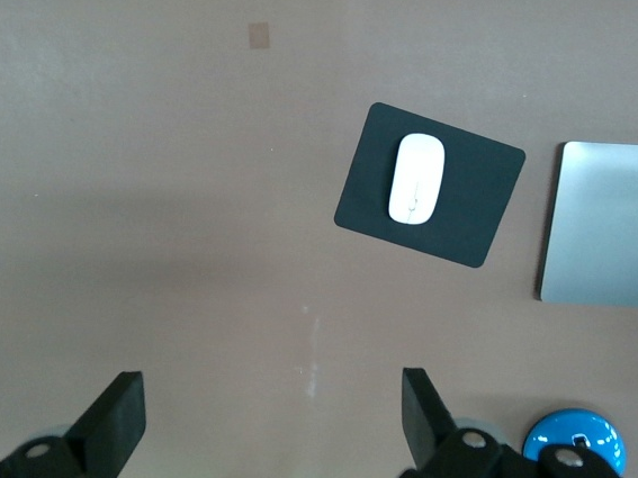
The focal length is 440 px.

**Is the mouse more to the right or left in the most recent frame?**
Right.

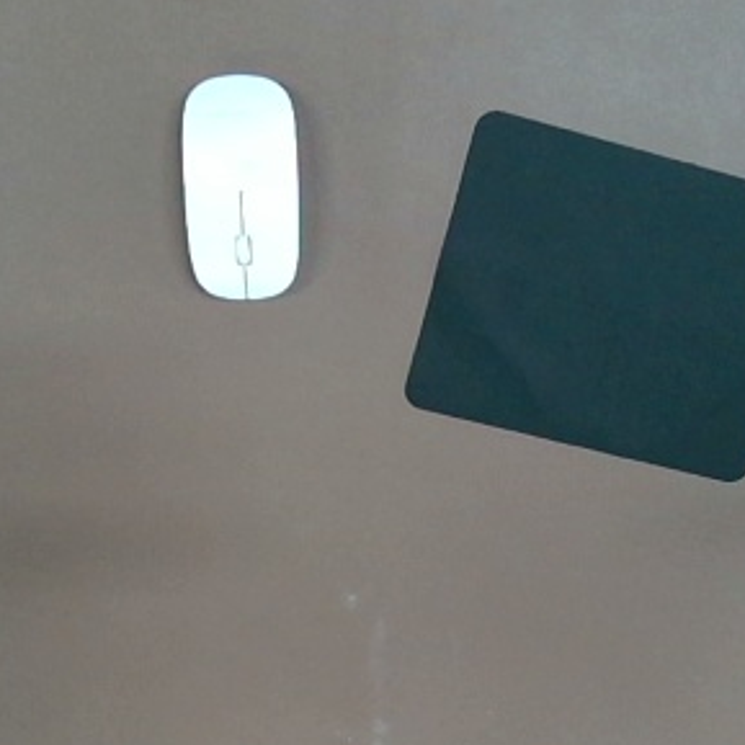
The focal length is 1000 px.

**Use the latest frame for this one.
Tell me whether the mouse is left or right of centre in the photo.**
Left.

